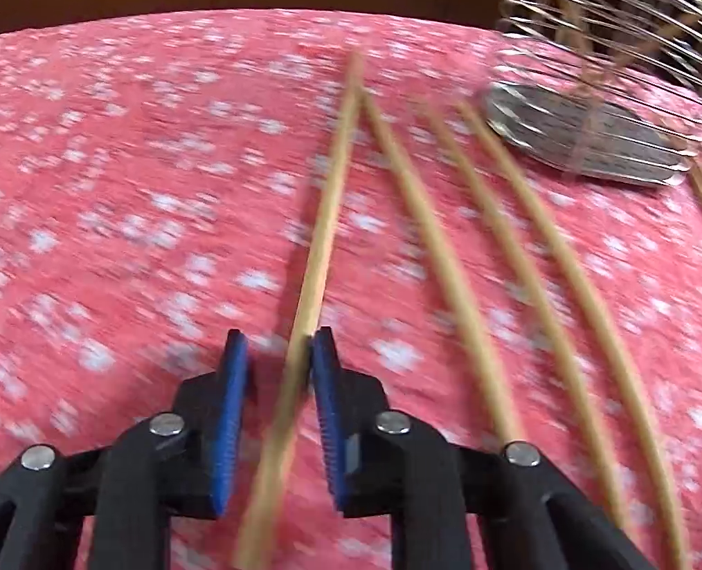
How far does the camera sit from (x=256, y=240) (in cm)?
14.9

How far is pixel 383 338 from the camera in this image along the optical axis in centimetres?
13.5

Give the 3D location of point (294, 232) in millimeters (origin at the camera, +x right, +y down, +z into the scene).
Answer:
(-20, -19, 153)

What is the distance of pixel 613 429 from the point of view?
0.406ft

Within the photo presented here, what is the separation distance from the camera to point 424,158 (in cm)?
18.3

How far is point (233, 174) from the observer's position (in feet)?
0.55

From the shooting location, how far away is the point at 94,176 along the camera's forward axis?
0.517 feet

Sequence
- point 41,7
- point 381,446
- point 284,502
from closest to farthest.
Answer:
point 381,446, point 284,502, point 41,7

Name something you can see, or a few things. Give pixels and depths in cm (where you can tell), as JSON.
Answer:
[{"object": "long pale bamboo chopstick", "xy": [326, 230], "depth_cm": 15.3}, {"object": "red floral tablecloth", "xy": [6, 236], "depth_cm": 13.4}, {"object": "wire-ringed steel utensil holder", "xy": [588, 133]}]

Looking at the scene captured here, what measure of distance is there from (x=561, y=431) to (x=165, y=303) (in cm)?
13.7

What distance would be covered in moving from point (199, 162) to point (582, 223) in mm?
173

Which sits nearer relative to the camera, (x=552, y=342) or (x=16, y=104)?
(x=552, y=342)

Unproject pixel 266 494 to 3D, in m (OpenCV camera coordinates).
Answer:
(-0.020, 0.057, 0.104)

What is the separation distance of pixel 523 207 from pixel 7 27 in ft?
5.66

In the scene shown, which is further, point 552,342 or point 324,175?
point 324,175

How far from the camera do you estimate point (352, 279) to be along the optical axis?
0.477ft

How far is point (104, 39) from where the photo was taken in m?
0.23

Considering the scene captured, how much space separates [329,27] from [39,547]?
0.30m
